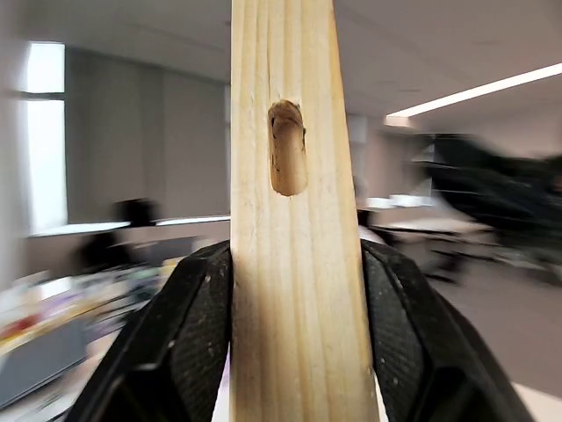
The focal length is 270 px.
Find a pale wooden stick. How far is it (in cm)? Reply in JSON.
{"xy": [301, 346], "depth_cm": 7.7}
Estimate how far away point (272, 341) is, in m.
0.08
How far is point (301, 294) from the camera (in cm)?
7.9
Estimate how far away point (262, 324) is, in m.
0.08
